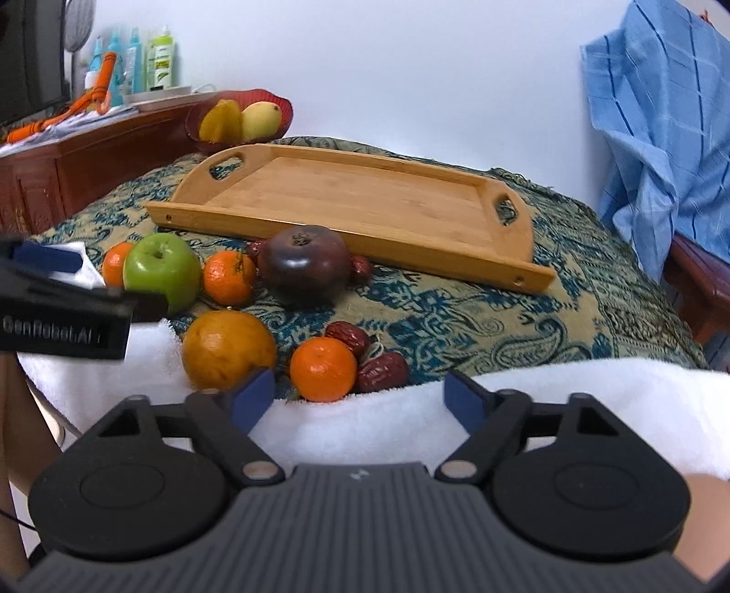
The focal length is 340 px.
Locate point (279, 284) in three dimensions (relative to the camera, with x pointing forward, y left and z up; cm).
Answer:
(22.4, 5.5, 0.5)

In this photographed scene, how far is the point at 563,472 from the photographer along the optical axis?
50 mm

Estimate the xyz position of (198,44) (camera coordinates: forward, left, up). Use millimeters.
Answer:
(683, 459, 696)

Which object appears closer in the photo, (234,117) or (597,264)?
(597,264)

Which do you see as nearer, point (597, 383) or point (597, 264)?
point (597, 383)

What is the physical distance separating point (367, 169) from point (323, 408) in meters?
0.378

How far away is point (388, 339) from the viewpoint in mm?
224

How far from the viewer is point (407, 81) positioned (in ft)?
2.226

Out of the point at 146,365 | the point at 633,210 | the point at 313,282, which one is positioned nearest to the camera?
the point at 146,365

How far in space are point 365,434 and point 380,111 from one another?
768 millimetres

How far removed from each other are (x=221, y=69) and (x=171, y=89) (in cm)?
25.9

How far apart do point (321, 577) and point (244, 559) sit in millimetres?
11

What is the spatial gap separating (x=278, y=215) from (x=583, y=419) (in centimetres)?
26.5

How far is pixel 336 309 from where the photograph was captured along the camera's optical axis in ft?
0.785

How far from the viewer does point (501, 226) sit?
0.337 metres

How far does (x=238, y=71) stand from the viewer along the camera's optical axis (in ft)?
2.376

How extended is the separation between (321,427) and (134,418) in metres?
0.097

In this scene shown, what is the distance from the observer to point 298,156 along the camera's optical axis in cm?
49.0

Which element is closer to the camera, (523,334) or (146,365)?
(146,365)

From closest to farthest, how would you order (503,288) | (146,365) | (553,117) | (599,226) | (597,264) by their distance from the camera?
(146,365) < (503,288) < (597,264) < (599,226) < (553,117)

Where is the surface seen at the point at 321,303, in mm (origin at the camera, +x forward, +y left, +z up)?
(237, 28, -8)

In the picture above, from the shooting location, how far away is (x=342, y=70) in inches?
27.16

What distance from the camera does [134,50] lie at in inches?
20.65
